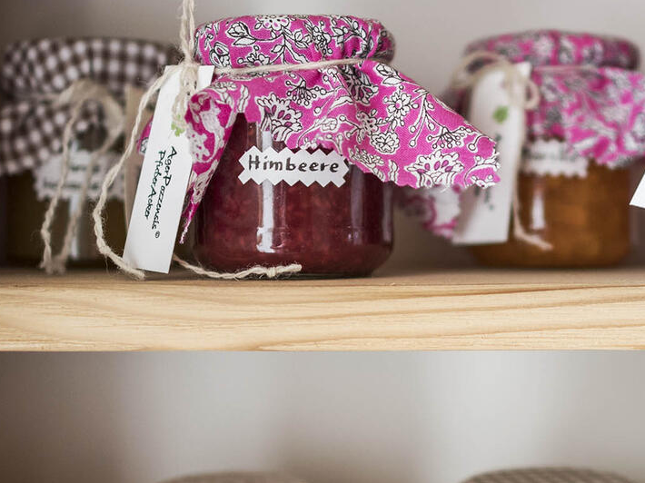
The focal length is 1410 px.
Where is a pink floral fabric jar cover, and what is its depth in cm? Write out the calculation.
Pixel: (313, 143)
Edges: (192, 168), (460, 119)
Size in pixels = sqrt((460 - 192)^2 + (168 - 119)^2) = 272 px
Real size: about 10.2 cm
Distance = focal length * real size / size in pixels = 1410 * 10.2 / 272 = 52.9 cm
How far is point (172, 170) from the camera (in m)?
0.524
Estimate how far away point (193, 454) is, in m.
0.672
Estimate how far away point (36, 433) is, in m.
0.669
